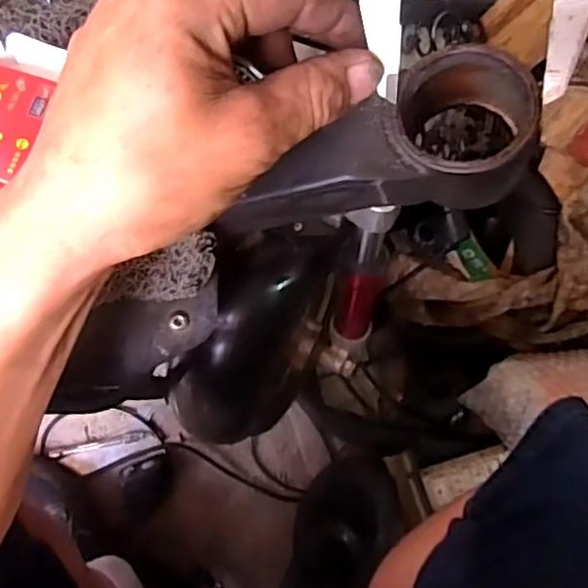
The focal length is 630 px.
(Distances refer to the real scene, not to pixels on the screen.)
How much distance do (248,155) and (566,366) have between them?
0.66 metres

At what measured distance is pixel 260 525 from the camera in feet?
2.76

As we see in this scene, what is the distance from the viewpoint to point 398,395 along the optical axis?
86.3cm

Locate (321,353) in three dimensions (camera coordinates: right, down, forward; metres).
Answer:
(0.019, 0.056, 0.717)

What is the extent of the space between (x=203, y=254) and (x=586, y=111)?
0.57 metres

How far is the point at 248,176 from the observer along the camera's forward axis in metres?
0.21

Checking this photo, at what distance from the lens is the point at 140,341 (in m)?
0.32

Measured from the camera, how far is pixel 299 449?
855 millimetres

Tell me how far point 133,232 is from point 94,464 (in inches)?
27.39

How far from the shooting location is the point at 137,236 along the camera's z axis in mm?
203

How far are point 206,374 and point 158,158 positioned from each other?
42.6 cm

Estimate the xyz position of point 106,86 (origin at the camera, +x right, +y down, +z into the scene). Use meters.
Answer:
(-0.061, -0.066, 0.186)

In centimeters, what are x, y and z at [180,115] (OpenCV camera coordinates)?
(-3.7, -5.7, 18.9)

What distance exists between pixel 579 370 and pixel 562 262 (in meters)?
0.12

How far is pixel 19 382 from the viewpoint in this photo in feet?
0.74

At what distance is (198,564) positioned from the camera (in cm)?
82.2

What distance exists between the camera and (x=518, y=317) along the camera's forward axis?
76.6 cm
